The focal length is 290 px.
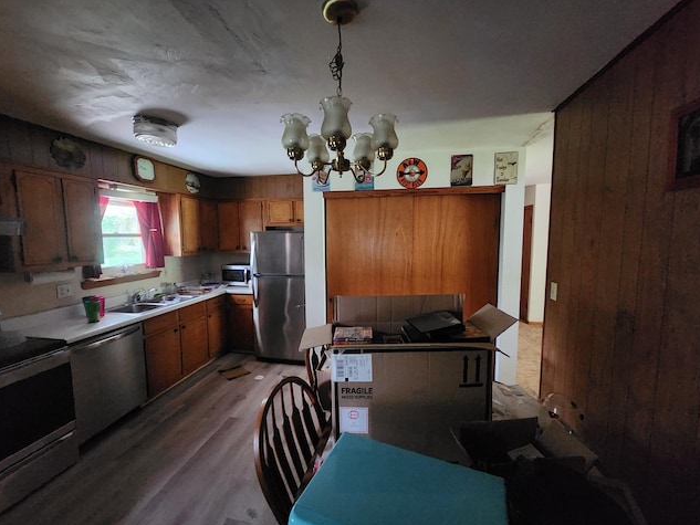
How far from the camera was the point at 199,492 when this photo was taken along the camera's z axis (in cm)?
179

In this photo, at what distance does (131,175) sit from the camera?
9.27ft

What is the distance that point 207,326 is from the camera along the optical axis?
3.48 meters

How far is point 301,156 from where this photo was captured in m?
1.21

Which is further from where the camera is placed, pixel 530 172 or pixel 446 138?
pixel 530 172

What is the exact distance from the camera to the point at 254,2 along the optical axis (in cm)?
100

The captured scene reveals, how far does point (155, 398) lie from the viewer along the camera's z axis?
2.81 metres

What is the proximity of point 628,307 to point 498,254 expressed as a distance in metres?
1.65

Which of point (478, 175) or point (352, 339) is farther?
point (478, 175)

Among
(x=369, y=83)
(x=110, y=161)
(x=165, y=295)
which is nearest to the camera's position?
(x=369, y=83)

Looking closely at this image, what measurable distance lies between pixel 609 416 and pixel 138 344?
129 inches

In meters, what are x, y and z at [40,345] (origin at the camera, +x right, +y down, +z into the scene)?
(-1.96, 0.52, 1.85)

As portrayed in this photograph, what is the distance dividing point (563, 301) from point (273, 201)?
3296mm

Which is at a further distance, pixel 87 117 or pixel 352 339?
pixel 87 117

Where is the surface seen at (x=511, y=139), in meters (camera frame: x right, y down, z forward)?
(1.36, -1.04, 2.47)

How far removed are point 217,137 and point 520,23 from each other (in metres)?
2.15

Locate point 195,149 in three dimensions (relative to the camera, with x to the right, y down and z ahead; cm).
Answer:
(-145, -105, 273)

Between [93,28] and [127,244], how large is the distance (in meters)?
2.59

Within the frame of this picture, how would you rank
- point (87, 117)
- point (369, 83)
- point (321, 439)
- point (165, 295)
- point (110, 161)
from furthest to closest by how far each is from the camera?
point (165, 295)
point (110, 161)
point (87, 117)
point (369, 83)
point (321, 439)

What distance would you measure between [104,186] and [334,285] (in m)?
2.40

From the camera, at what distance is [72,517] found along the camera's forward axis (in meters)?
1.63

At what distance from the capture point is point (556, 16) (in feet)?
3.47

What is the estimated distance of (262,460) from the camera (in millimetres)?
925
